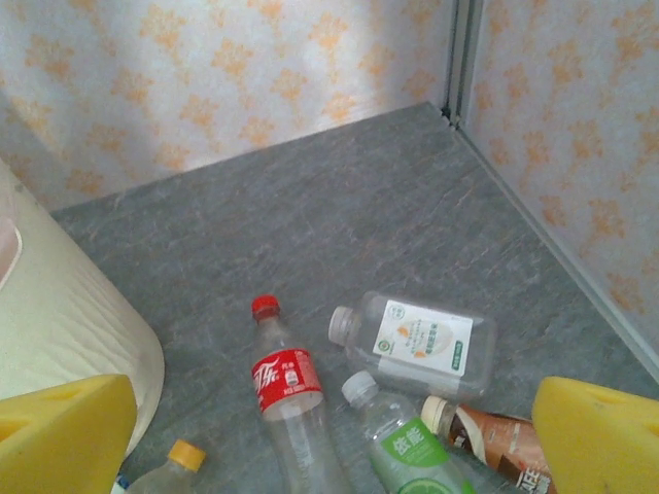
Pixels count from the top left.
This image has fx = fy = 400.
Q: Swiping the brown bottle located at (505, 442) toward the gripper: left or right, from the camera's view?
A: left
Q: Sorting detections by x descending, would the brown bottle located at (505, 442) come before or after an object sitting exactly at the image centre?
A: before
